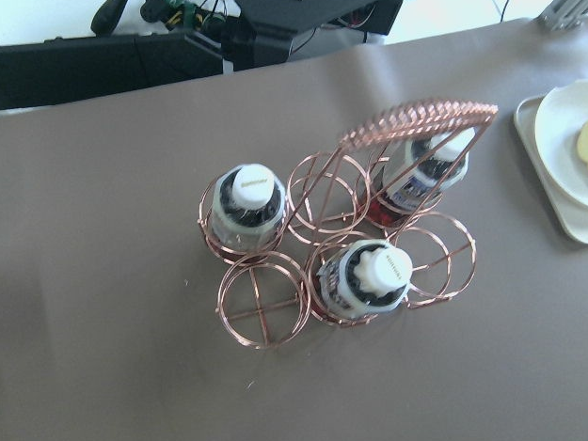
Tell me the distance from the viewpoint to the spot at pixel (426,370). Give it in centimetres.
~48.5 centimetres
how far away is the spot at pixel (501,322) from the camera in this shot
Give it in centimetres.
~50.7 centimetres
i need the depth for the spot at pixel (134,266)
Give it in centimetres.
~47.8 centimetres
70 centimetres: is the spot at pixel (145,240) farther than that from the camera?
No
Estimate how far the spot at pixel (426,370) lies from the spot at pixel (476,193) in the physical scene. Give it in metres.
~0.224 metres
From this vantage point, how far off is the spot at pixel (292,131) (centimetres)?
~53.7 centimetres
